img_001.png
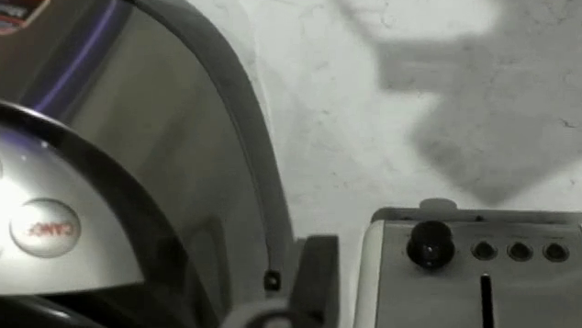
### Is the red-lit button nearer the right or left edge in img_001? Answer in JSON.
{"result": "left"}

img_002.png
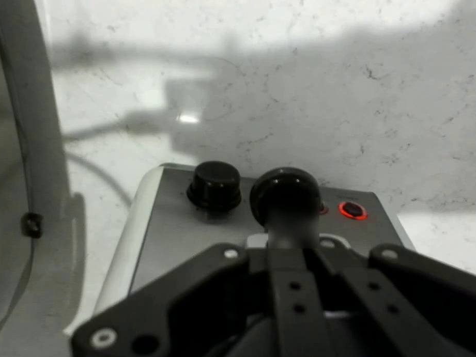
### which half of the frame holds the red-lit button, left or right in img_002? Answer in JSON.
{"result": "right"}

